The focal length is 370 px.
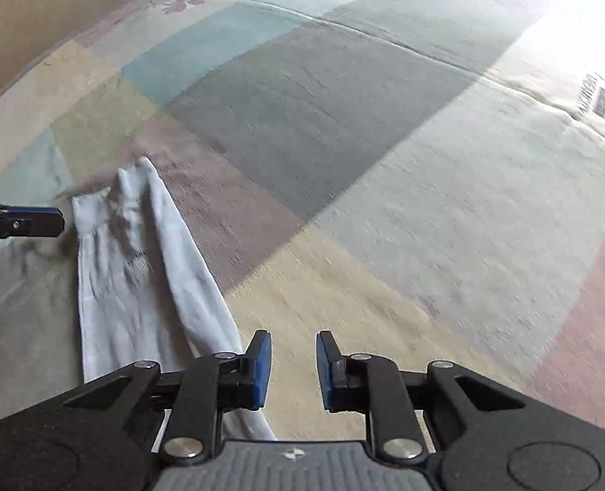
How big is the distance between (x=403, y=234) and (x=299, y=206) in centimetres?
7.7

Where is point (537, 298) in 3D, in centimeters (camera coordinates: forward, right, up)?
(20.0, 14.9, -3.2)

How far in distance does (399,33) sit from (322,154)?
0.230m

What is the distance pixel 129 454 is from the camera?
0.162 feet

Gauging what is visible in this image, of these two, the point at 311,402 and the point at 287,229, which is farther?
the point at 287,229

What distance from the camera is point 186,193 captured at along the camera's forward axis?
29.4cm

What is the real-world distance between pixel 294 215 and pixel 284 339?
0.090 m

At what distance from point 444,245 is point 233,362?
0.570 ft

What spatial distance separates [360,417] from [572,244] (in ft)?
0.619

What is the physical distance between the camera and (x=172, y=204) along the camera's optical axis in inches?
11.29

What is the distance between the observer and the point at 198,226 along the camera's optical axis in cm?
27.3

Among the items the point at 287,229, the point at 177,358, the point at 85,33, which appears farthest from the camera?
the point at 85,33

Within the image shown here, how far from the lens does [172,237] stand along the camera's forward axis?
0.271 m

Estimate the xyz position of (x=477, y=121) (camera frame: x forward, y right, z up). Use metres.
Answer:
(0.284, 0.151, 0.108)

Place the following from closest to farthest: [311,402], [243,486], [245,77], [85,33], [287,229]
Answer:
[243,486], [311,402], [287,229], [245,77], [85,33]

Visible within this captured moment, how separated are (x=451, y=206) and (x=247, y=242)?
145 millimetres

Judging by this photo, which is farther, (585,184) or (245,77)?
(245,77)

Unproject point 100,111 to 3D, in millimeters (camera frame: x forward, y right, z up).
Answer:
(403, -257, 174)

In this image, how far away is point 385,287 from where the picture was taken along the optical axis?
0.224 metres

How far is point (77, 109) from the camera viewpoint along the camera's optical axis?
0.426m

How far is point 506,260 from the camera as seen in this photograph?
217mm

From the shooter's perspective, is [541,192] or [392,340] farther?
[541,192]

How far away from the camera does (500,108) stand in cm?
29.0
